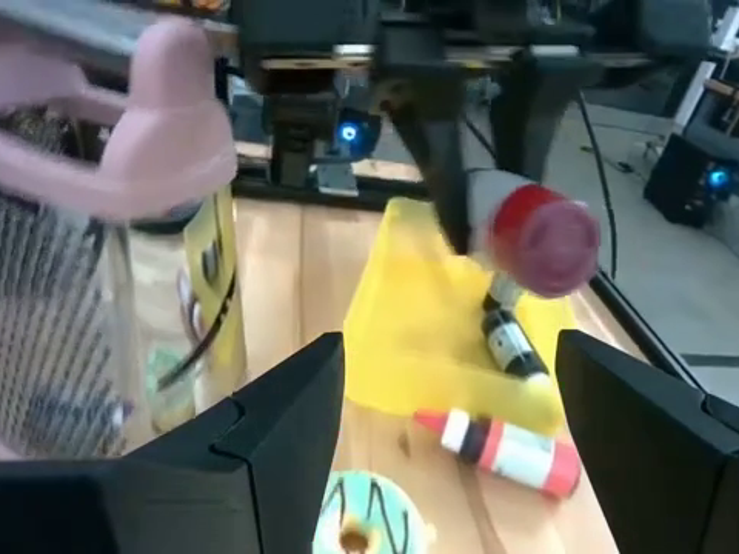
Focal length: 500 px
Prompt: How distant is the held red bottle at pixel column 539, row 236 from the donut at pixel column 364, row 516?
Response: Close to 207 millimetres.

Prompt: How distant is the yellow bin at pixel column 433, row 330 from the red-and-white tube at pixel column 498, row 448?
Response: Close to 157 millimetres.

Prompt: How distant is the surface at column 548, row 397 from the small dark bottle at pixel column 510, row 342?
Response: Close to 93 millimetres.

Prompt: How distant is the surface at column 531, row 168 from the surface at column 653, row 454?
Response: Close to 155 millimetres.

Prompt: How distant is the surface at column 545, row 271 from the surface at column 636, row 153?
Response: Close to 4920 millimetres.

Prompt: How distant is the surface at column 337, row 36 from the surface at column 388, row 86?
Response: Close to 28 millimetres.

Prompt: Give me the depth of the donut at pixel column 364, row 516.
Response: The camera is 288 millimetres from the donut at pixel column 364, row 516.

